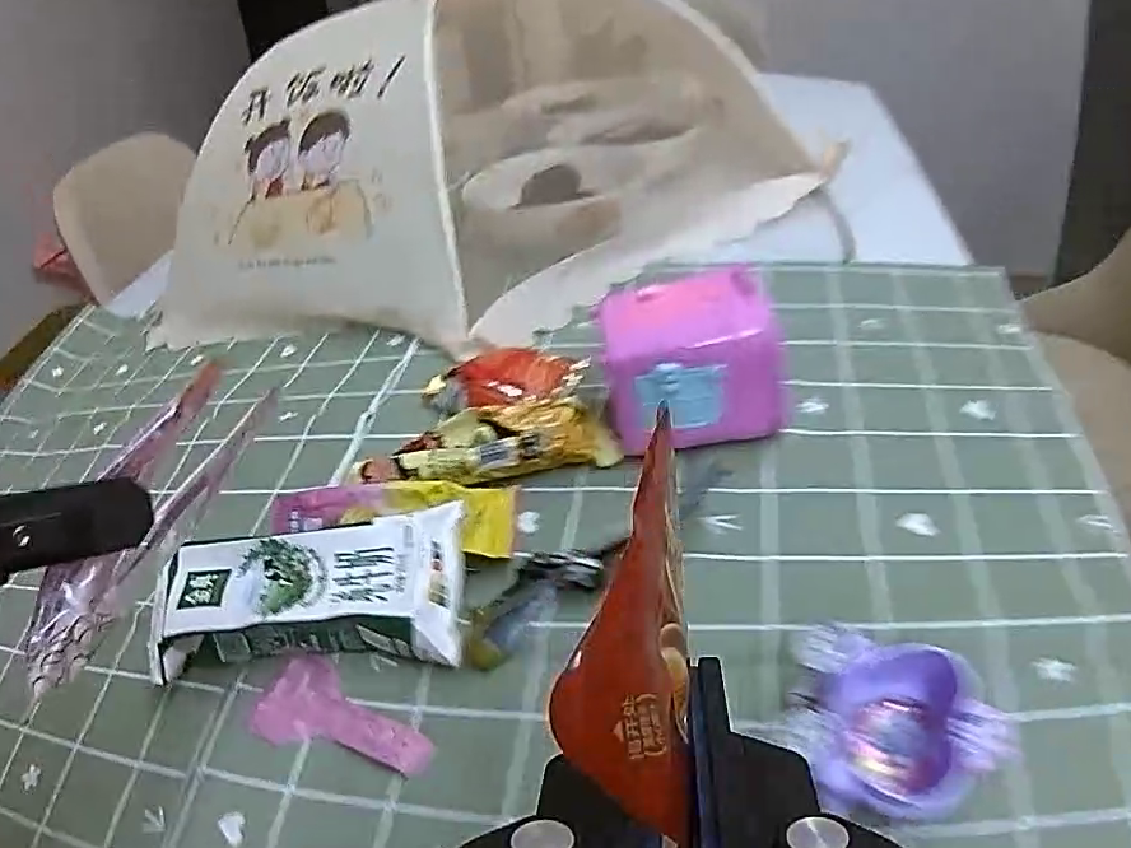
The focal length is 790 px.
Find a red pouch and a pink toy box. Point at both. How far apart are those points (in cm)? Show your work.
Red pouch: at (641, 666), depth ≈ 8.5 cm
Pink toy box: at (692, 367), depth ≈ 39.2 cm
Gap in the image plane ≈ 8.2 cm
Depth gap = 39.2 - 8.5 = 30.7 cm
Straight-line distance = √(gap in the image plane² + depth gap²) = √(8.2² + 30.7²) = 31.8 cm
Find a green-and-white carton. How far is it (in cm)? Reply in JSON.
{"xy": [316, 596], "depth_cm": 33.3}
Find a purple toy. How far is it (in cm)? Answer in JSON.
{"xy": [889, 717], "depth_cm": 27.1}
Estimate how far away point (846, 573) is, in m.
0.36
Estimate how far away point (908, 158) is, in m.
0.79
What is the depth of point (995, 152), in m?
1.83
